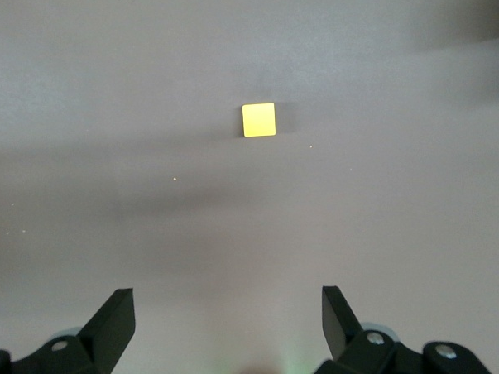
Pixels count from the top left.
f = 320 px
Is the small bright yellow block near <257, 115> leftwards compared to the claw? No
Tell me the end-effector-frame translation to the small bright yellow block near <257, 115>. 0.027 m right, 0.115 m up, 0.348 m forward
